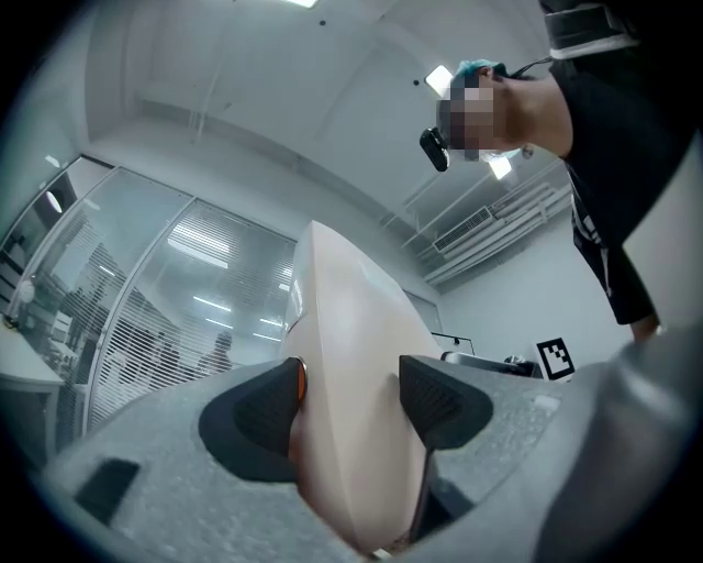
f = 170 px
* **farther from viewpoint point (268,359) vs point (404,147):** Point (404,147)
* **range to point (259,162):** 169 cm
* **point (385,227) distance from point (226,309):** 236 cm
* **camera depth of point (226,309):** 90 cm
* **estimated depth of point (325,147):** 165 cm
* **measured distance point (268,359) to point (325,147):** 217 cm
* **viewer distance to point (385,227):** 258 cm
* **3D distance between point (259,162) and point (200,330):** 201 cm
